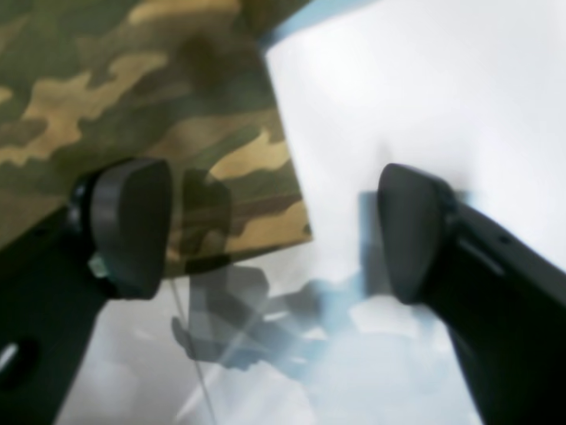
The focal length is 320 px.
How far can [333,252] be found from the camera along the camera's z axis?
12.4 centimetres

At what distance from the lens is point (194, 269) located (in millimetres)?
140

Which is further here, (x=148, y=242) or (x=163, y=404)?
(x=163, y=404)

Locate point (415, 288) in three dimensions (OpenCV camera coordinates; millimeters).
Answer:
(32, 18, 78)

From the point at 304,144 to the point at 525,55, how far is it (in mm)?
70

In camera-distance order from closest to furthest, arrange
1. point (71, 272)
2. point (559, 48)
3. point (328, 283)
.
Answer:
point (71, 272)
point (559, 48)
point (328, 283)

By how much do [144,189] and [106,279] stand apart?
24 mm

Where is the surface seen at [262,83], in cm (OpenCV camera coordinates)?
(-0.7, -4.5, 11.3)

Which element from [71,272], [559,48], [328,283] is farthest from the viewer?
[328,283]

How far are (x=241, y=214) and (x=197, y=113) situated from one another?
0.042 metres

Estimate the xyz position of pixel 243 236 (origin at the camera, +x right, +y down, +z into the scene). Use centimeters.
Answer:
(-1.6, 1.0, 13.0)

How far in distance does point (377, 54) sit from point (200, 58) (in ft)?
0.201

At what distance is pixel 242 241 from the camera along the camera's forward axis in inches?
5.16

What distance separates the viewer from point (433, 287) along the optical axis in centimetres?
7.7

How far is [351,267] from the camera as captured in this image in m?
0.124

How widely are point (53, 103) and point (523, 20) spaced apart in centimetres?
17.2

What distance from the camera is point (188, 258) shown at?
139 mm

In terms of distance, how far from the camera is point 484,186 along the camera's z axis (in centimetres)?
10.7

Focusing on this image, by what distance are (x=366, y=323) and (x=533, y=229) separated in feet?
0.214

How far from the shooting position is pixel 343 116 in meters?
0.111

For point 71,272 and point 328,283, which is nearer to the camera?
point 71,272

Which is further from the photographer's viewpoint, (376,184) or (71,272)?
(376,184)

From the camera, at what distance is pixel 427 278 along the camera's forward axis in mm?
75
